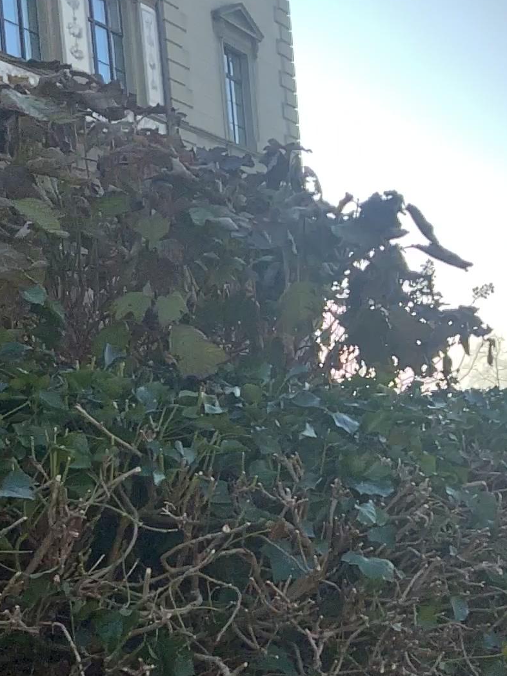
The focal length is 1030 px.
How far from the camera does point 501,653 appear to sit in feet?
6.29

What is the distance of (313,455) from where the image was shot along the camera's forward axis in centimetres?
183

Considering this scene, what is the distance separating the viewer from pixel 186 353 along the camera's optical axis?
79.0 inches

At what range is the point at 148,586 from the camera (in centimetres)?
155

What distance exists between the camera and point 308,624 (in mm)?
1688

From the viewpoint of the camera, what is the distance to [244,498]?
1679mm

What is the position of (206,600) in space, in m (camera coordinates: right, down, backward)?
(-0.08, 0.44, -1.71)

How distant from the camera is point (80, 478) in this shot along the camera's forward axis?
153cm

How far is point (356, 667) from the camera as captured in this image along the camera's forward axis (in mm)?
1701

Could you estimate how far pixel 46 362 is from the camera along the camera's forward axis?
1.84 metres
